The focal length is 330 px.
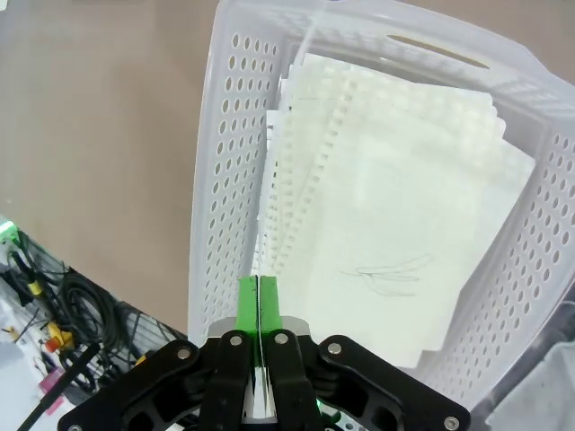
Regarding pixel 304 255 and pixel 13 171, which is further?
pixel 13 171

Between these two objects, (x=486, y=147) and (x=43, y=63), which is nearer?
(x=486, y=147)

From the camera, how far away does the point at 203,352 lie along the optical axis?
0.101 m

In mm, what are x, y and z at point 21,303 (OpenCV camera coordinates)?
(-805, 245, 731)

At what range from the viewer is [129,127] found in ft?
0.870

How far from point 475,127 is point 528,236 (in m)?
0.078

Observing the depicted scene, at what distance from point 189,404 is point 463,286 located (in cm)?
21.0

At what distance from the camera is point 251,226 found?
0.263 metres

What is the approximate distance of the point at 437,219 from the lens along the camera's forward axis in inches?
8.28

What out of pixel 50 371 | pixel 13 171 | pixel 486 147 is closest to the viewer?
pixel 486 147

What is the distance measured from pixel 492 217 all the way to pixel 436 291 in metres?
0.071

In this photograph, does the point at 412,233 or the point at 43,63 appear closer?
the point at 412,233

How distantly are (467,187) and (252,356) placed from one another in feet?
0.576

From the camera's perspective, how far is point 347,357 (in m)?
0.098

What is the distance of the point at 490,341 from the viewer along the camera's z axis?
179mm

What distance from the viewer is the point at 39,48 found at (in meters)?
0.267

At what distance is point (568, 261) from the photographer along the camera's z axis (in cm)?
12.2

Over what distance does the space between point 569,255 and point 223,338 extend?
16.9 cm

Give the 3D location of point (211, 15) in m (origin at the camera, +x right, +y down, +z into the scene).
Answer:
(-0.056, -0.154, 0.204)

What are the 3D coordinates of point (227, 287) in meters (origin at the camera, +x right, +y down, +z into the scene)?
(-0.048, 0.053, 0.259)

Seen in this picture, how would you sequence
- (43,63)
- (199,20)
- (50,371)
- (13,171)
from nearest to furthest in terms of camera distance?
(199,20), (43,63), (13,171), (50,371)

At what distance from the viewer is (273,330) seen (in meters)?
0.112

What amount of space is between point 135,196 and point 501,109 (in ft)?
1.031
